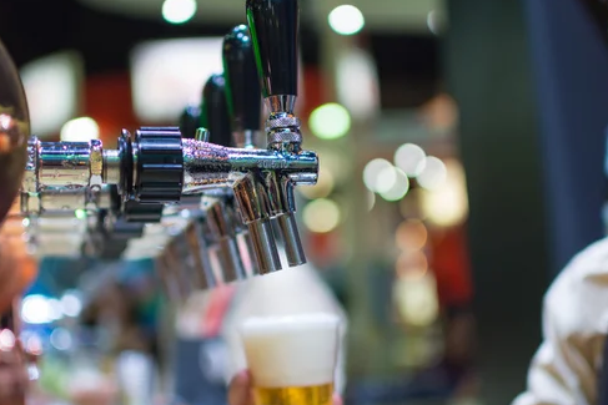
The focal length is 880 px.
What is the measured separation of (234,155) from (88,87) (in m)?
8.43

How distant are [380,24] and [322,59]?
860 mm

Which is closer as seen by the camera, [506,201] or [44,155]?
[44,155]

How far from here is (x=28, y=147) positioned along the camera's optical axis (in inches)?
28.2

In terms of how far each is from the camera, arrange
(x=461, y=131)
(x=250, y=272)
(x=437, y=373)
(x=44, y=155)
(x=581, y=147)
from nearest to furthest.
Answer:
(x=44, y=155) < (x=250, y=272) < (x=581, y=147) < (x=461, y=131) < (x=437, y=373)

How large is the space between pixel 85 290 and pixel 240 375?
286 centimetres

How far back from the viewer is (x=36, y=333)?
9.94ft

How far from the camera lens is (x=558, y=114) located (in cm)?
297

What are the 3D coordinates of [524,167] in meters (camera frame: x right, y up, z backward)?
(0.78, 0.12, -3.14)

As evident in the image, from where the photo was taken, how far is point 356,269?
6922mm

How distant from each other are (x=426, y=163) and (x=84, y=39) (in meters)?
4.54

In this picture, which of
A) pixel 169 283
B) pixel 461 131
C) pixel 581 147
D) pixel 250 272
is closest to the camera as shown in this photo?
pixel 250 272

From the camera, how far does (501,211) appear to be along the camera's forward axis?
3.24 m

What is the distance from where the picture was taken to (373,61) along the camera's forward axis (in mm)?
9349

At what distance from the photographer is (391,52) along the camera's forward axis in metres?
9.30

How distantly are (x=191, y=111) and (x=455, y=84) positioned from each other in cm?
253

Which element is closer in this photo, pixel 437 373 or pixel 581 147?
pixel 581 147

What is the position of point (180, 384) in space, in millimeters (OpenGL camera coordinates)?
(-500, -738, -3567)

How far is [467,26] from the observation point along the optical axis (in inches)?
138

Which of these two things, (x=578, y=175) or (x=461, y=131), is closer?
(x=578, y=175)

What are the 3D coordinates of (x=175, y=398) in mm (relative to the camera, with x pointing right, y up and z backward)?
(-521, -795, -3573)

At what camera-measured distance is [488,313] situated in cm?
332

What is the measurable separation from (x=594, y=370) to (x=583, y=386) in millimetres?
35
